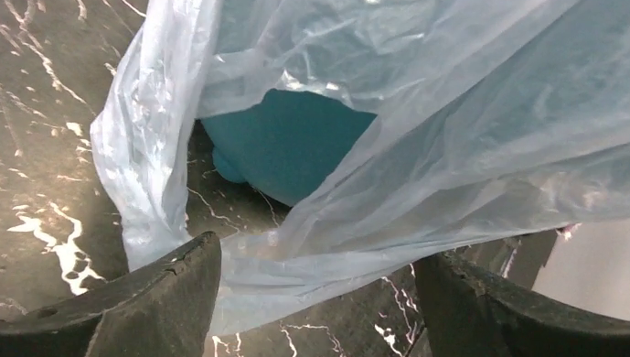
(1) How far is the spot at pixel (227, 148) from me, looking through this camera?
1: 24.8 cm
2: 46.6 cm
Solution: 1
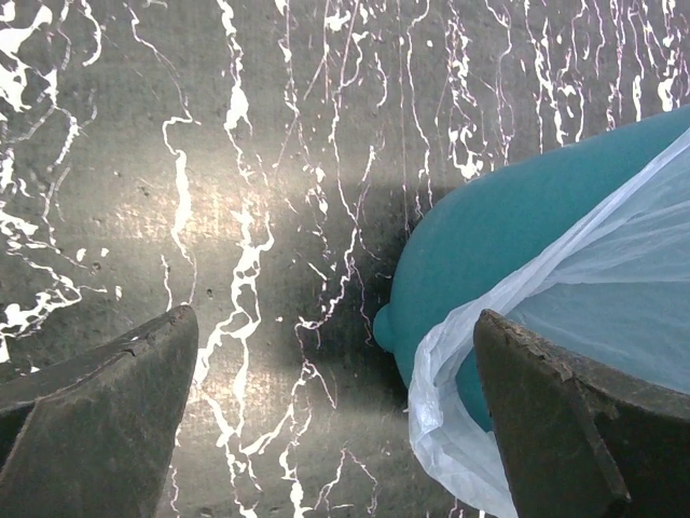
(2) How far is the spot at pixel (153, 291) from me, looking through this camera?
1: 12.7 cm
2: 27.1 cm
Solution: 2
